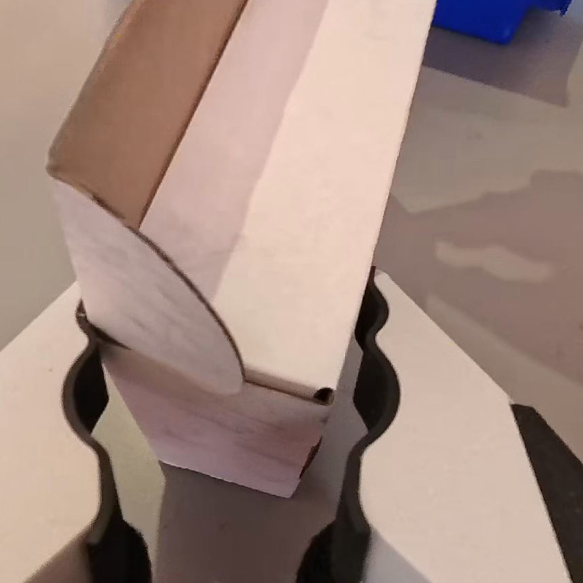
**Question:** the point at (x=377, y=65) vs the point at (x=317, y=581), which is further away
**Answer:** The point at (x=317, y=581) is deeper.

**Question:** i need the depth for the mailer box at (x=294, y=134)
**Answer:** Around 5.3 inches.

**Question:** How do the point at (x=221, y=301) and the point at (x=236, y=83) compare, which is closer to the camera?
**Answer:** The point at (x=221, y=301), I think.

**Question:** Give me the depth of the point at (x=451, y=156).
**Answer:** The camera is 11.1 inches from the point at (x=451, y=156).

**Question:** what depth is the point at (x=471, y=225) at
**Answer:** Roughly 10.3 inches.

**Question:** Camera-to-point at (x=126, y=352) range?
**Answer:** Around 4.5 inches.

